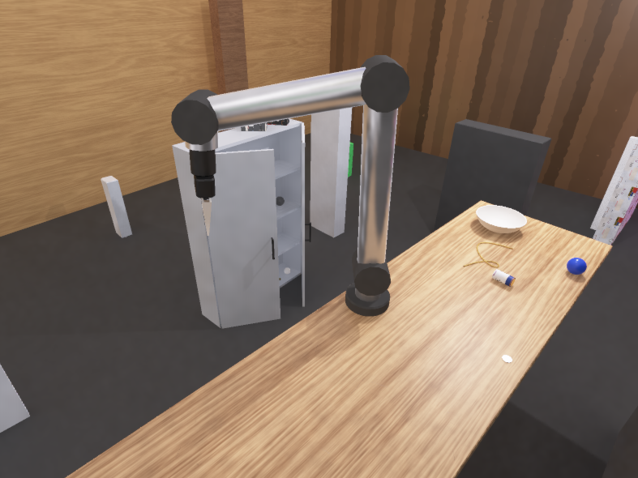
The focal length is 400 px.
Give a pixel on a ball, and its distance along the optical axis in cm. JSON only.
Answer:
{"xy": [576, 266], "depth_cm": 130.4}

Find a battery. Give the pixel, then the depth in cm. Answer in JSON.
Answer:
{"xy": [503, 278], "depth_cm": 126.8}

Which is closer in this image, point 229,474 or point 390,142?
point 229,474

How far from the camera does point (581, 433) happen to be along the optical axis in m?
1.747

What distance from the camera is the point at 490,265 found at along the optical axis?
136.5 cm

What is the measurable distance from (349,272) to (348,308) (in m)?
1.549

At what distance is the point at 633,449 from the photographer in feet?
4.340

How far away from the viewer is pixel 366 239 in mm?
1040

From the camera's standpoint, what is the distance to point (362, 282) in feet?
3.567

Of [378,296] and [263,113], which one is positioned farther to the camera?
[378,296]

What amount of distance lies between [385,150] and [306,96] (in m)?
0.212

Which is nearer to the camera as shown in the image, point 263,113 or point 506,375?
point 263,113

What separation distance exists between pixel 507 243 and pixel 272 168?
1030 millimetres

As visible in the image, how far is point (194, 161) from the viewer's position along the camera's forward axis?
945 millimetres

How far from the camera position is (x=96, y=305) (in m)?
2.381

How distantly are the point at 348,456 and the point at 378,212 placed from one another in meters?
0.543

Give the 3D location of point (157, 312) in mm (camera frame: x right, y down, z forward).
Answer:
(-945, 430, 2339)

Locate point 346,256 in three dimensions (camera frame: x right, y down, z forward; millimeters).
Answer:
(200, 125, 2872)

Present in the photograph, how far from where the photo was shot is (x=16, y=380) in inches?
75.53

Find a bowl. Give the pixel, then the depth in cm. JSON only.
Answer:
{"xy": [500, 219], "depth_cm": 163.0}
